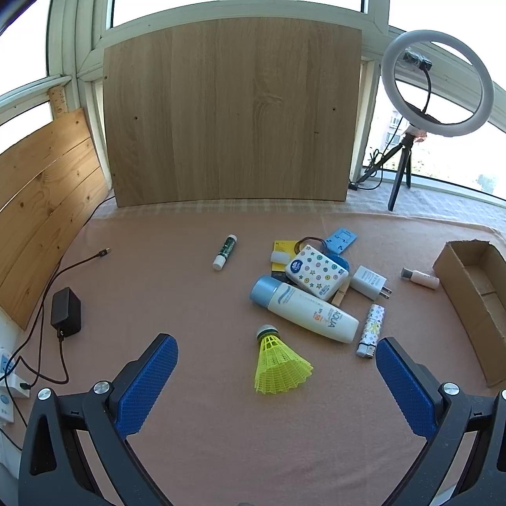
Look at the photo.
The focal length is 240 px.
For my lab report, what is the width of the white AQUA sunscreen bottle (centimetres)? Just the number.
4.2
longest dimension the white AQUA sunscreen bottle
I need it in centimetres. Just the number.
14.3
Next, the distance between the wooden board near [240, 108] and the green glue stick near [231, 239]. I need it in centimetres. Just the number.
26.5
